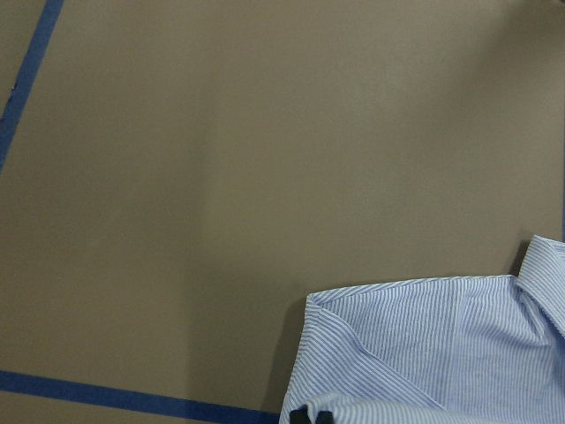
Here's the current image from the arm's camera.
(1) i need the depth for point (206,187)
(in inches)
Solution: 10.1
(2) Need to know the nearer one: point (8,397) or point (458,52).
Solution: point (8,397)
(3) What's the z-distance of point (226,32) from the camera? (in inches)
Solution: 11.1
